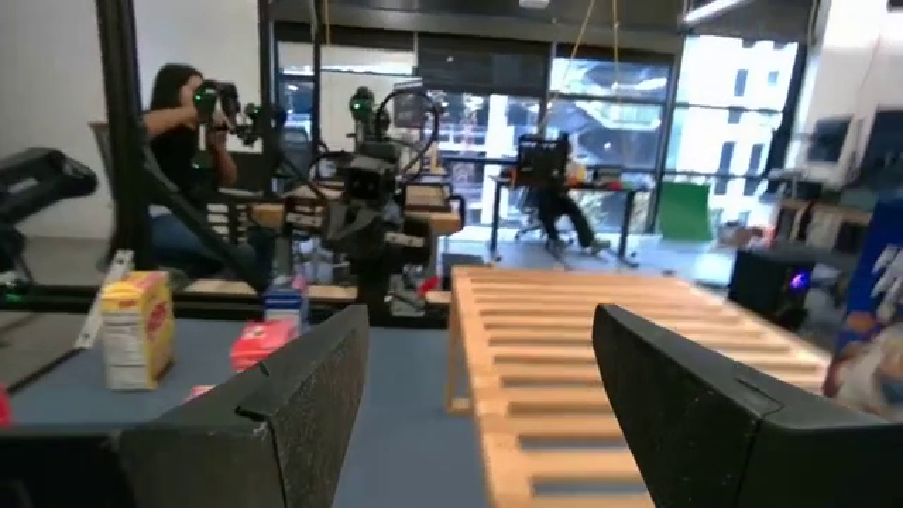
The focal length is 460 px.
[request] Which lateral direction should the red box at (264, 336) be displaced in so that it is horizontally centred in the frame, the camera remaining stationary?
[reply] right
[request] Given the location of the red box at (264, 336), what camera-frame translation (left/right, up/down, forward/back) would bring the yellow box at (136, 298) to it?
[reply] right: 17.7 centimetres / down: 2.4 centimetres / back: 8.7 centimetres
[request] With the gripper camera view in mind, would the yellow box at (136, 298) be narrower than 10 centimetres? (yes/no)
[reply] yes
